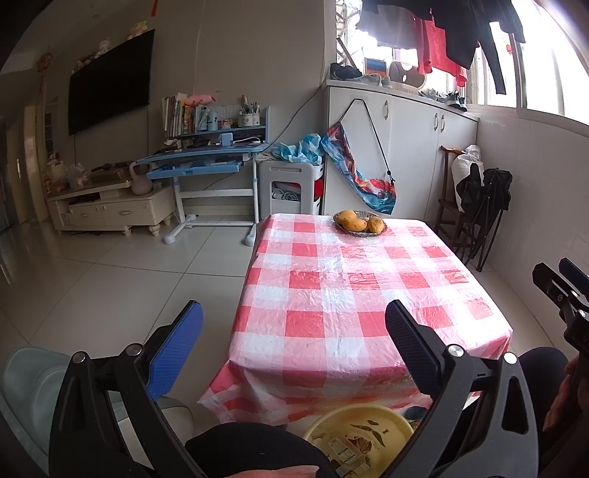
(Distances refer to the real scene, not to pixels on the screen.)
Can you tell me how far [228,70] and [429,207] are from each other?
176.2 centimetres

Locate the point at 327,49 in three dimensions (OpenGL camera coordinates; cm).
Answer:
(24.9, 136.8, -119.2)

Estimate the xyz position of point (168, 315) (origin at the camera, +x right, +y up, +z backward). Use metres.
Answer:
(-0.532, -0.328, -0.826)

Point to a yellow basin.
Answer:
(364, 430)

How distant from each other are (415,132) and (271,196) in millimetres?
1059

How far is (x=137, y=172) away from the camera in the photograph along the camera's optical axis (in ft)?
4.102

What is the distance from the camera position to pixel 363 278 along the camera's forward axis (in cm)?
41.7

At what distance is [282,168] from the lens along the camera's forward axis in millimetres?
1314

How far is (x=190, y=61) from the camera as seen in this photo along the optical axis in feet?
3.793

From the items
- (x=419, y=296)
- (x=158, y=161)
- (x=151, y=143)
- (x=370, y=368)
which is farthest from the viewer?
(x=151, y=143)

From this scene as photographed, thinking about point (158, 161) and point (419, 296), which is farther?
point (158, 161)

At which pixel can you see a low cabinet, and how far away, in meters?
[110,210], 1.314 meters

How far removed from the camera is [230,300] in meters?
0.949

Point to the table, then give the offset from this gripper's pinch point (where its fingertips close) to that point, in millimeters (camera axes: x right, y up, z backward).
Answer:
[368,294], offset (134, -64, -246)

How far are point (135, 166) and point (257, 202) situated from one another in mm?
919

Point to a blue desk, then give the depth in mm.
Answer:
[206,162], 1109 mm

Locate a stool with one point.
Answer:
(33, 390)

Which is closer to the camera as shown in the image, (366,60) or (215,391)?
(215,391)

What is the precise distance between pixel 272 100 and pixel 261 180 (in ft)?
1.917

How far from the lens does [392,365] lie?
24.4 cm

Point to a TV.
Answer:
[110,92]

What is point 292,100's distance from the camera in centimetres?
135.0

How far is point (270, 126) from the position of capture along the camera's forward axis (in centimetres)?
140.1
